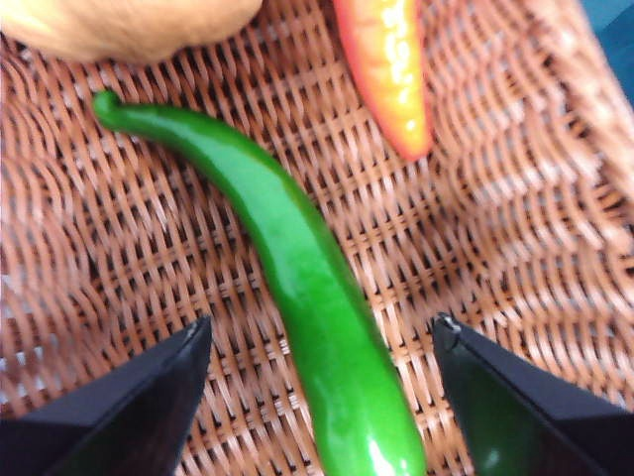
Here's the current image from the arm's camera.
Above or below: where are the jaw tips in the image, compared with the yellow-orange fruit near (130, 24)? below
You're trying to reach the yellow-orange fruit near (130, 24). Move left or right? left
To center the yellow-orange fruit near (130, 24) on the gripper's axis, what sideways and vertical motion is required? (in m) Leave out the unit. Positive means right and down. (-0.060, -0.085)
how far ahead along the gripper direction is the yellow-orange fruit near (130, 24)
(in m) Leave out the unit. 0.040
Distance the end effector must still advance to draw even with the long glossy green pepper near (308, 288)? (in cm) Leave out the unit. 0.9
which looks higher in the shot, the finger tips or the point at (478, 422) the finger tips
